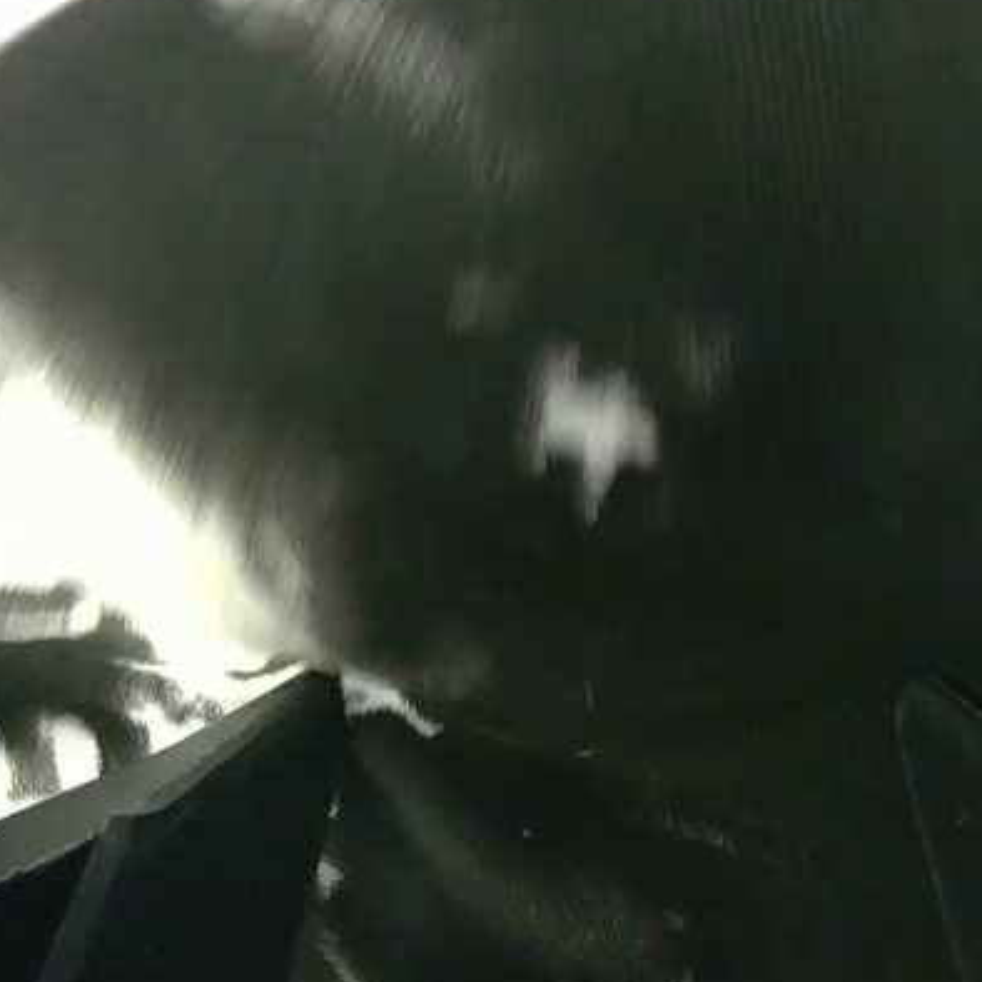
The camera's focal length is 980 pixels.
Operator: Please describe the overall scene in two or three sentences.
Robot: The view is mostly filled by a very dark, blurred surface with a few pale, irregular patches, one of them bright and near the centre. A very bright, overexposed area lies on the left, with blurred dark shapes below it. Dark, pointed gripper fingers enter from the lower left and the lower right edge.
Operator: The point located at <823, 312>, left of the hand or right of it? Answer in a sentence.
Robot: Aligning the TCP with the point located at <823, 312> requires a shift to the right.
Operator: How far does the camera sit from the point located at <823, 312>? Answer in a sentence.
Robot: The estimated depth of the point located at <823, 312> from the camera is 0.133 meters.
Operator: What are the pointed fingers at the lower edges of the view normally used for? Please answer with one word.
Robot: Gripping
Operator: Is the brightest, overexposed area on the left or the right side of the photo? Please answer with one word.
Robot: Left
